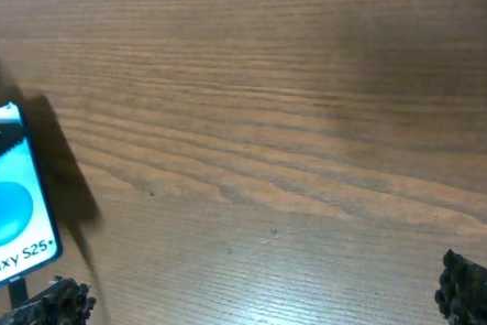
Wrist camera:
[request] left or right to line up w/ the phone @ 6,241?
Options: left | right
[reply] left
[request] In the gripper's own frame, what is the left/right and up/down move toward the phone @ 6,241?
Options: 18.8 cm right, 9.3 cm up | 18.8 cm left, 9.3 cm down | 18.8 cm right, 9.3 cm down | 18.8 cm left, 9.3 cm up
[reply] 18.8 cm left, 9.3 cm down
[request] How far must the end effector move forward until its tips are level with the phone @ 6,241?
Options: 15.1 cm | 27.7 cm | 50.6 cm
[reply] 15.1 cm
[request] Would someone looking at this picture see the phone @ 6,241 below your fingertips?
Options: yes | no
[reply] no
